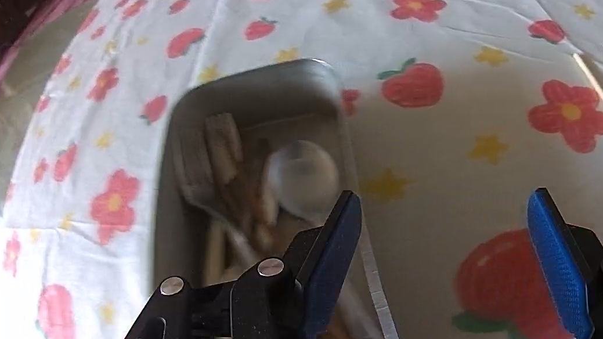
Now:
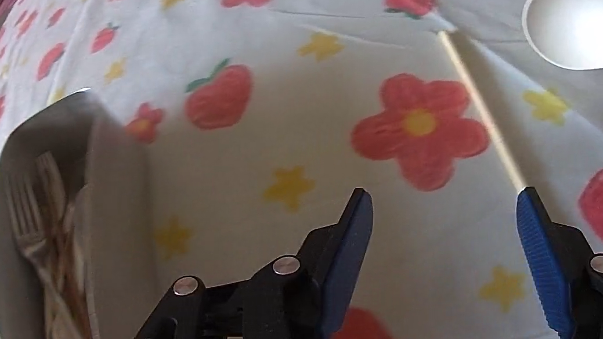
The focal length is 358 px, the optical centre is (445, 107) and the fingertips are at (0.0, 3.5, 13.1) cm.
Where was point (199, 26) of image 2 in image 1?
[375, 31]
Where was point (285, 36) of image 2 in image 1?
[459, 46]
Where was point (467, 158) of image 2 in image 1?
out of view
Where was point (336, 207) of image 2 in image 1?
[528, 162]
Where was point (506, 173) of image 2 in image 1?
out of view
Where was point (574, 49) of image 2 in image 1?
out of view
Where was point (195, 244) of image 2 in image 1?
[413, 190]
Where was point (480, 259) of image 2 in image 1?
out of view
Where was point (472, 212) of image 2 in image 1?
out of view
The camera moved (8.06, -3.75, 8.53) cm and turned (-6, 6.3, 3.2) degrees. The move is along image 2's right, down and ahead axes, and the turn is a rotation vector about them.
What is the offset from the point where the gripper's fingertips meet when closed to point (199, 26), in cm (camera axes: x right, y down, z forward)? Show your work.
Same point in image 1: (375, 31)
Lens distortion: too large to triangulate
Estimated depth ≈ 21.6 cm
Right of the camera ≈ -18.4 cm
Down from the camera ≈ -6.0 cm
Offset = (right, down, depth) - fingertips = (-18.4, -6.0, 21.6) - (0.0, 3.5, 13.1) = (-18.4, -9.5, 8.5) cm
Between the fingers? no
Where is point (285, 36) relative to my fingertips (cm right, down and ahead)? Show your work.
Same point in image 1: (459, 46)
Lens distortion: too large to triangulate
Estimated depth ≈ 21.5 cm
Right of the camera ≈ -10.6 cm
Down from the camera ≈ -4.6 cm
Offset = (right, down, depth) - fingertips = (-10.6, -4.6, 21.5) - (0.0, 3.5, 13.1) = (-10.6, -8.1, 8.4) cm
Between the fingers? no
